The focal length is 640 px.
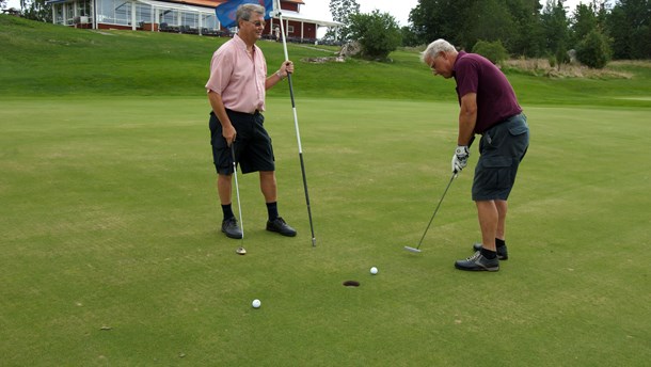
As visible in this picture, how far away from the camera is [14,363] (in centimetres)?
346

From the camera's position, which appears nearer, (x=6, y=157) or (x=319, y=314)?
(x=319, y=314)

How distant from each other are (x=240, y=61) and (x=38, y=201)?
112 inches

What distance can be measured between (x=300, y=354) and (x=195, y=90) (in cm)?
2614

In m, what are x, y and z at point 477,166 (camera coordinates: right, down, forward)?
(1.33, -0.14, 5.56)

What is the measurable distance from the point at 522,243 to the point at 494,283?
1.23m

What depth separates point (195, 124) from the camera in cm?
1384

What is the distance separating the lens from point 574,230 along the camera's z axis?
6.52 m

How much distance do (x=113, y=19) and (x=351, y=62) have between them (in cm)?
3004

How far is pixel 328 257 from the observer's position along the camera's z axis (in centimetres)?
541

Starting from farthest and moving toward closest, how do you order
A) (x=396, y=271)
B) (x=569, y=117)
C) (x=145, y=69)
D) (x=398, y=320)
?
(x=145, y=69) → (x=569, y=117) → (x=396, y=271) → (x=398, y=320)

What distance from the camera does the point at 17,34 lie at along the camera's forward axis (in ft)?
124

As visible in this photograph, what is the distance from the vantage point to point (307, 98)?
27.3 m

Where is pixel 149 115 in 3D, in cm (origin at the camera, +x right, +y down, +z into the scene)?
(-431, -166, 1563)

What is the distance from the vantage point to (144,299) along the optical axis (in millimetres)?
4395

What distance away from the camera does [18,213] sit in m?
6.41

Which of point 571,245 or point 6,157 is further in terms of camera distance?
point 6,157

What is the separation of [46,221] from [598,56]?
52016 millimetres

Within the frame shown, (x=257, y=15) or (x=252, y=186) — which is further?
(x=252, y=186)

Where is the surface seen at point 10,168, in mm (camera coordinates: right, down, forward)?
(-4232, -208, 8539)

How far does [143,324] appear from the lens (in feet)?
13.0

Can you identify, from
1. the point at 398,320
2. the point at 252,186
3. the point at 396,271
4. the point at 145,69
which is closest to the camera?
the point at 398,320

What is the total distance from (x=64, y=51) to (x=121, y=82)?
987cm
